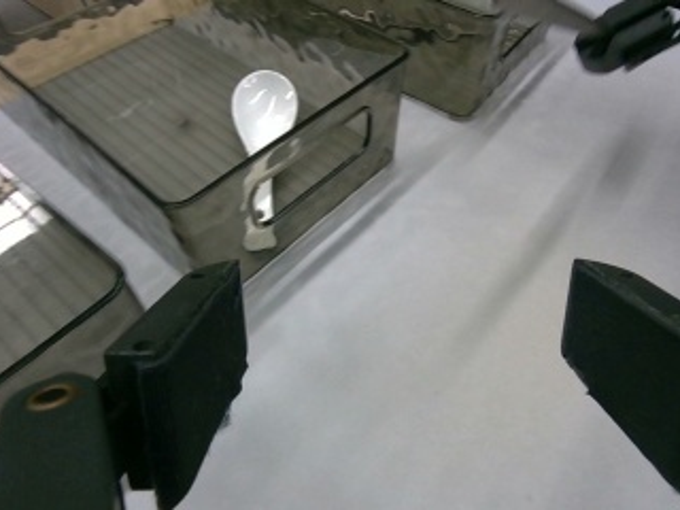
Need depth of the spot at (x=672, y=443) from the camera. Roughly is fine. around 0.07m
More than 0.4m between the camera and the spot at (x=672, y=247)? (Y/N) N
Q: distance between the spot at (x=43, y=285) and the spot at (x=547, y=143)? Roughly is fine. around 0.32m
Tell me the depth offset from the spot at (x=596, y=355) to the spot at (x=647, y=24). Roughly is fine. around 0.12m
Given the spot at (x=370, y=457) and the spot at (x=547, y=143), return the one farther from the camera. the spot at (x=547, y=143)
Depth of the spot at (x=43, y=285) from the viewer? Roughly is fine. around 0.25m
